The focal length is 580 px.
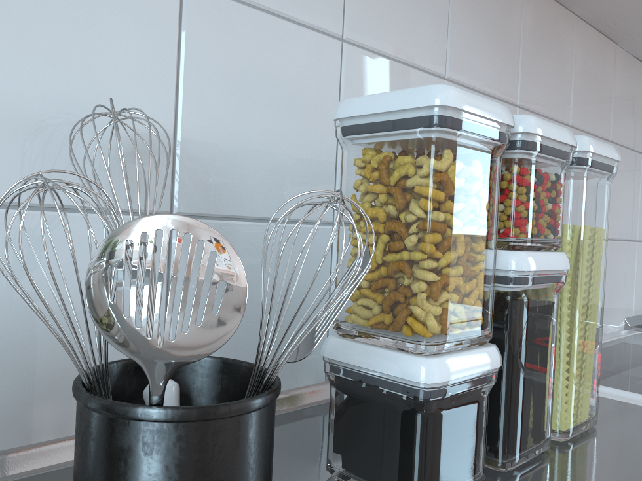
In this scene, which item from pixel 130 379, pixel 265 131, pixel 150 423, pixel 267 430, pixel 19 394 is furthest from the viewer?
pixel 265 131

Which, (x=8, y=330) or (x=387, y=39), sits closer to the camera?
(x=8, y=330)

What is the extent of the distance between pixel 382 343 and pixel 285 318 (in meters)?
0.19

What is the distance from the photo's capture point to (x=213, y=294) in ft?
0.68

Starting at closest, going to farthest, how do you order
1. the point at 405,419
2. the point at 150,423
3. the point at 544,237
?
the point at 150,423 < the point at 405,419 < the point at 544,237

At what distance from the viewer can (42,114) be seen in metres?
0.38

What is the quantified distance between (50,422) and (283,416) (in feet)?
0.67

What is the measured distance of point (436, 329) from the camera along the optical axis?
0.35 metres

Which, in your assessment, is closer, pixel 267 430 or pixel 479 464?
pixel 267 430

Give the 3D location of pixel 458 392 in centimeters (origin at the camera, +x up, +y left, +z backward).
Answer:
(-9, -9, -37)

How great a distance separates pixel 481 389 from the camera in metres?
0.39

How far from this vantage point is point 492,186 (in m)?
0.39

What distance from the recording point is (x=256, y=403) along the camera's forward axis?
0.25m

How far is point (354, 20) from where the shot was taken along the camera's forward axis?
0.59 meters

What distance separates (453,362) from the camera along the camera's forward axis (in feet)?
1.18

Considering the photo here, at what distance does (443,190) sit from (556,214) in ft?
0.52

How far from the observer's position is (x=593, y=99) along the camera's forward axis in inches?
41.3

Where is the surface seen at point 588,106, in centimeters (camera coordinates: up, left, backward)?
(23, -47, -103)

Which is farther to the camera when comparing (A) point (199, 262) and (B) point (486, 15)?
(B) point (486, 15)

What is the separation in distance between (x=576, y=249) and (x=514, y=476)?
19 cm

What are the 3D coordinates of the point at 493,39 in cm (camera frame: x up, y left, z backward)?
(27, -23, -79)

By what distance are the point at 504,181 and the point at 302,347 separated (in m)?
0.23

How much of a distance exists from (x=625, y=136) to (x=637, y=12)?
0.28 metres
